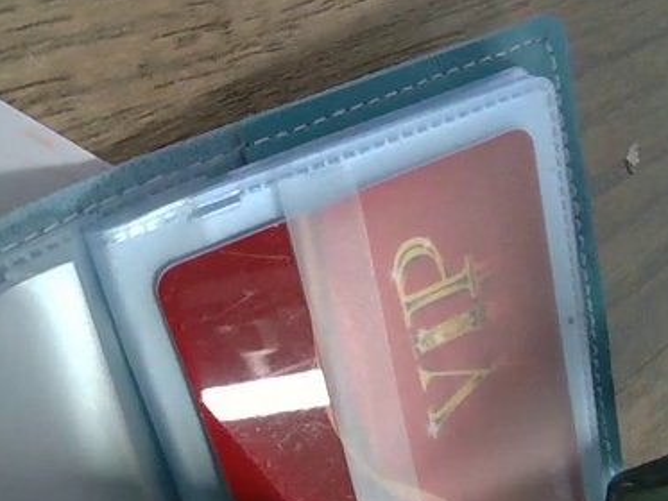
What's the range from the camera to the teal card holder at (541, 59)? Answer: Looks like 11.7cm.
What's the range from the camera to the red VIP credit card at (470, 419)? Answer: Looks like 10.1cm.
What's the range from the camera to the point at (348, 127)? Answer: Looks like 8.9cm.
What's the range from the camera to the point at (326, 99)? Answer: Looks like 9.6cm.
